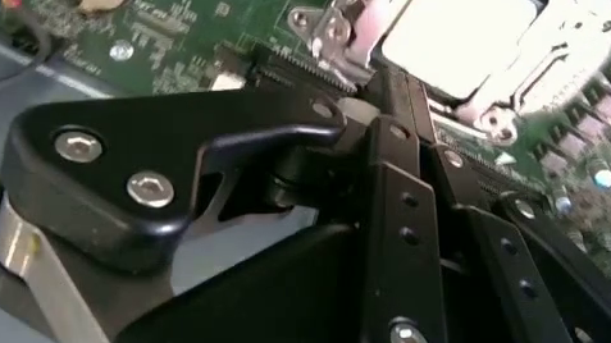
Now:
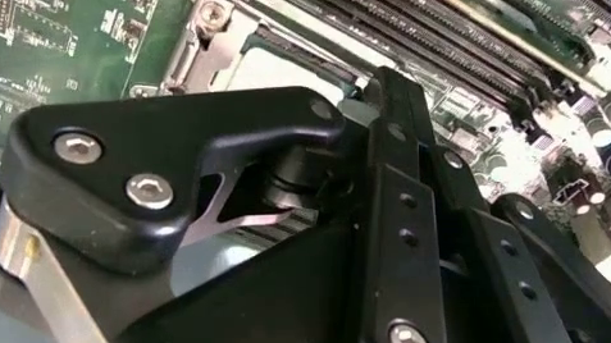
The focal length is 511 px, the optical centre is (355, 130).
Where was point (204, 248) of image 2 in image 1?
hidden
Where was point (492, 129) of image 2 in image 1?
out of view
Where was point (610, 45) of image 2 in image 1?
out of view
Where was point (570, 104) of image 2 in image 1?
out of view
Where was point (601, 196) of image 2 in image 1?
out of view
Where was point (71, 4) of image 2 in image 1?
out of view
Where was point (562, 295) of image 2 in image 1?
on the gripper
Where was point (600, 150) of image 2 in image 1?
out of view
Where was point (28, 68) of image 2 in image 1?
out of view
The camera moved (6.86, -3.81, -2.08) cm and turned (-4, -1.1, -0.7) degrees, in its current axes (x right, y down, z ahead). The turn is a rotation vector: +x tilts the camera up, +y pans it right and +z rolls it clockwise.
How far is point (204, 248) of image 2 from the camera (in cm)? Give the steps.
In image 1: hidden, so can't triangulate
Depth by eye ≈ 24.2 cm
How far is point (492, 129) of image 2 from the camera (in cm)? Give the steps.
In image 1: out of view, so can't triangulate
Depth by eye ≈ 20.3 cm
